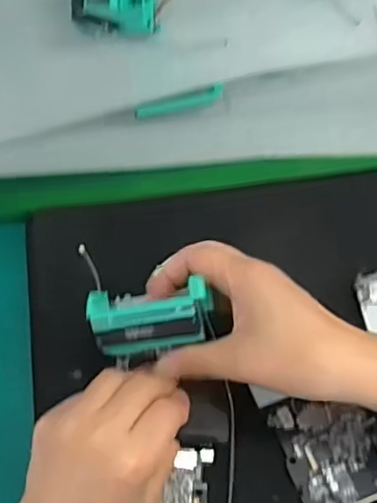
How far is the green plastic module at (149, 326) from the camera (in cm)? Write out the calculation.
Opposite edges: (86, 322), (214, 304)
Real size ≈ 7.4 cm
Apparent size = √((214 - 86)² + (322 - 304)²) = 129 px
Focal length ≈ 590 px
Depth = focal length × real size / apparent size = 590 × 7.4 / 129 = 33.8 cm
